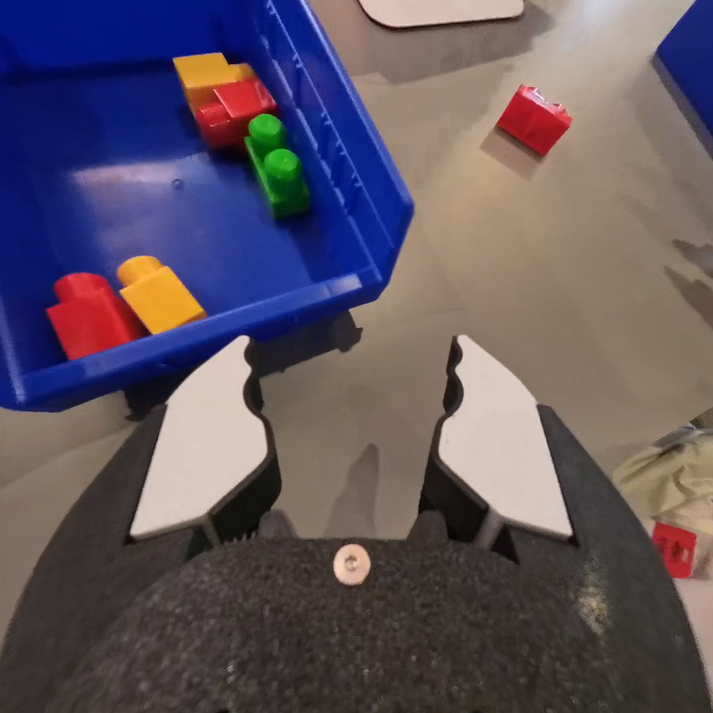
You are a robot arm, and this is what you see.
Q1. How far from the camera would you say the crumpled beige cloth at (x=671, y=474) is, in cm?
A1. 36.5 cm

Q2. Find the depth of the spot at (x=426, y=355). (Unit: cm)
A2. 24.3 cm

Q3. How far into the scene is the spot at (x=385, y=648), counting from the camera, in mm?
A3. 41 mm

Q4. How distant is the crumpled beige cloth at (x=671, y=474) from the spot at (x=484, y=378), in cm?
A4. 45.6 cm

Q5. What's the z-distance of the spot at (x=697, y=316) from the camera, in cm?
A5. 30.8 cm

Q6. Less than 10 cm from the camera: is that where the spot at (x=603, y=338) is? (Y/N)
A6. N

